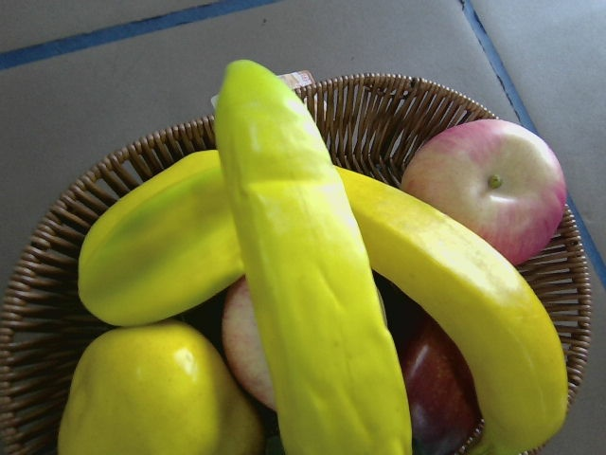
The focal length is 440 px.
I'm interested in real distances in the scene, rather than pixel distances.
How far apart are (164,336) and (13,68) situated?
19.2 cm

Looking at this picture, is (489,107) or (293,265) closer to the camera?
(293,265)

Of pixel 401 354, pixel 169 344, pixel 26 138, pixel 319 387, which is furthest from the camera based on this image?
pixel 26 138

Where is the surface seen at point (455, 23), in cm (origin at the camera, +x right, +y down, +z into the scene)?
(11.5, -15.3, 33.1)

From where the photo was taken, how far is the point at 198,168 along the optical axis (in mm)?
205

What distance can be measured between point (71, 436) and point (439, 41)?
329 mm

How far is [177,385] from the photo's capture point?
0.559ft

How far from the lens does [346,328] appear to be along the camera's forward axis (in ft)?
0.407

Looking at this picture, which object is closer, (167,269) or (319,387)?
(319,387)

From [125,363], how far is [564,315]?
0.788 ft

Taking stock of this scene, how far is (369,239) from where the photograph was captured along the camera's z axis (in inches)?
7.82

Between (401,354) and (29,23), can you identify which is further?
(29,23)

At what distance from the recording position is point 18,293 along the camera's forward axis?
192 millimetres

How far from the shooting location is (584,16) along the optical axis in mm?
363

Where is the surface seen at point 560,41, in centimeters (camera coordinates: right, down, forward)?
(20.6, -14.9, 35.1)

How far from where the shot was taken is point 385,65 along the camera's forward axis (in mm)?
309

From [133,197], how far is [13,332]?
0.077 metres

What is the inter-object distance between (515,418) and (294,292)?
0.411ft

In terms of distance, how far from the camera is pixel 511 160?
0.713ft

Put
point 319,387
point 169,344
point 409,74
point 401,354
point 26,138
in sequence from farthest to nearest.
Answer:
point 409,74
point 26,138
point 401,354
point 169,344
point 319,387

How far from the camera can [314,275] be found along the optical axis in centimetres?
12.5

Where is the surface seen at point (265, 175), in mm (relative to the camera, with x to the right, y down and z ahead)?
(-12, -16, 136)

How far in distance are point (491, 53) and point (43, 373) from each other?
13.95 inches
